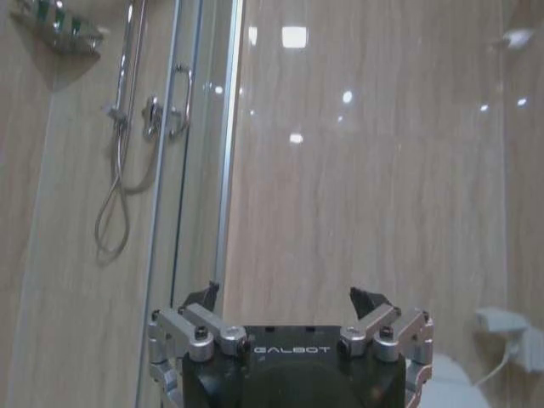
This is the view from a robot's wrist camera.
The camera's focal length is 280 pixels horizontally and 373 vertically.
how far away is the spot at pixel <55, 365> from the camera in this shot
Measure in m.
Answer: approximately 1.011m
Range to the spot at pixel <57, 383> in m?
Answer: approximately 1.006m
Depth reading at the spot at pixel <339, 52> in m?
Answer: approximately 1.152m
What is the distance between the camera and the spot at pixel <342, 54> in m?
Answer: approximately 1.149m
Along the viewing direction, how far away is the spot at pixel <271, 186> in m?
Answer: approximately 1.096m
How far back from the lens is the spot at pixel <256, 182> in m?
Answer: approximately 1.107m
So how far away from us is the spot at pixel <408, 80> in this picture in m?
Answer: approximately 1.105m
